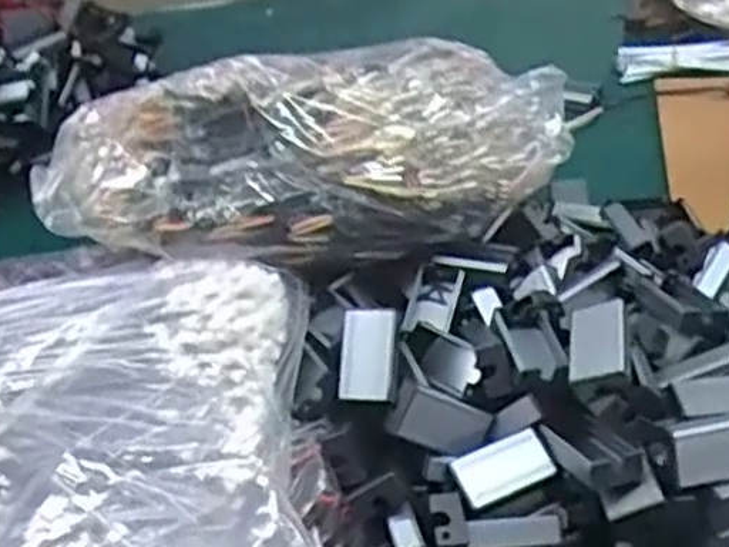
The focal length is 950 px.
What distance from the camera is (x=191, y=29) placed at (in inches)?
38.77

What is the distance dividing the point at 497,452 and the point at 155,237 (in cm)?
23.1

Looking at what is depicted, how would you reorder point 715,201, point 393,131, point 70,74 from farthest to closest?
1. point 70,74
2. point 715,201
3. point 393,131

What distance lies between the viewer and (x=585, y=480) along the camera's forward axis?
18.13 inches

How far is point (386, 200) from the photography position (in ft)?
1.83

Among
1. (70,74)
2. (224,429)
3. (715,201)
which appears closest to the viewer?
(224,429)

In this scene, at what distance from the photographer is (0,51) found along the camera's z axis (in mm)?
789

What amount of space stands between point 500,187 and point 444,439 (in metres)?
0.17

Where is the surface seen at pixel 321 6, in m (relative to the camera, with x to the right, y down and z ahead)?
(-0.051, -0.315, 1.117)

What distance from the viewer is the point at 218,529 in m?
0.53

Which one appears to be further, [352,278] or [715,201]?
[715,201]

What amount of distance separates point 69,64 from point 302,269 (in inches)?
14.94

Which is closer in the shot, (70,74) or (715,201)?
(715,201)

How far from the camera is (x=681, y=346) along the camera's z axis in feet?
1.75

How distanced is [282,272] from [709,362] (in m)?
0.25

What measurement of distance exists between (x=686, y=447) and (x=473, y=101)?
9.26 inches

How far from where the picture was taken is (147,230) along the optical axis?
1.807 feet

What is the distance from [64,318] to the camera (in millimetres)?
552

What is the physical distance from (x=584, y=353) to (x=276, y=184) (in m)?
0.20

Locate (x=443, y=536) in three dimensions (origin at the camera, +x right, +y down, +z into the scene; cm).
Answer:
(3.8, 12.6, 45.3)

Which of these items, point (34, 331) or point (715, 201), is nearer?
point (34, 331)

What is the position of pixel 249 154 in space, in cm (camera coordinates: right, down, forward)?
(-6.8, -7.0, 56.0)

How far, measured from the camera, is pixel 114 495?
454mm
